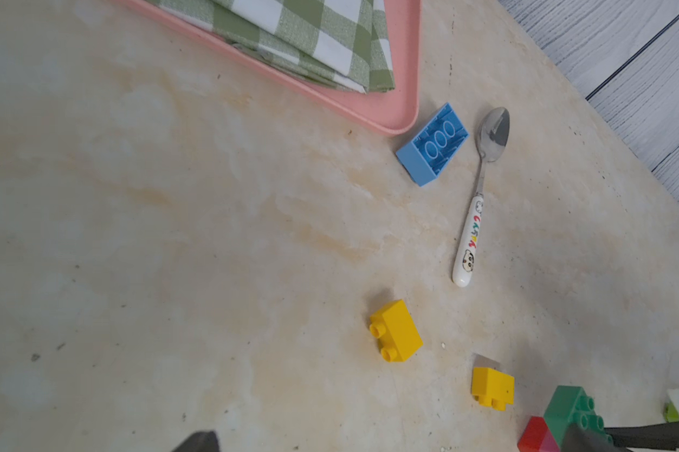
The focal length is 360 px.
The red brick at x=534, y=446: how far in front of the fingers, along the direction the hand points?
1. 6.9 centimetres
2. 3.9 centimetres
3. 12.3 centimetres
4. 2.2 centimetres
3.
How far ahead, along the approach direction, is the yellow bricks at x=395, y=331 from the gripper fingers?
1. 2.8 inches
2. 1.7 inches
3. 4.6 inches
3.
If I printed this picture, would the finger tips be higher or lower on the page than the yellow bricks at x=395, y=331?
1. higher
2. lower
2.
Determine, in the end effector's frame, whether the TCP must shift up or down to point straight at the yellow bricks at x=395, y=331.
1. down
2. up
1.
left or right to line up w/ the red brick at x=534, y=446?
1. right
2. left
1.
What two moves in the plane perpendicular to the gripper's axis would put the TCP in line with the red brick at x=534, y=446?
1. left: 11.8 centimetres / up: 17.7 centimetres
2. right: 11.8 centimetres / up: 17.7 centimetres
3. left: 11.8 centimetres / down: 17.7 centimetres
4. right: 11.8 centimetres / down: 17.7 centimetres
4.
